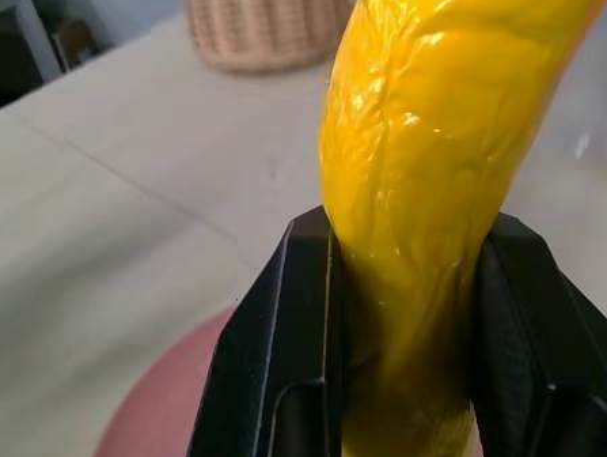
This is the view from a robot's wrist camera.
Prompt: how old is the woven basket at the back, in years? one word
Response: Unknown

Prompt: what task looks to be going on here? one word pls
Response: Pick-and-place

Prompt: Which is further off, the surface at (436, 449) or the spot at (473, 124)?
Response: The surface at (436, 449) sits farther back.

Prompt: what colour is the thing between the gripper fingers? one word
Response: Yellow

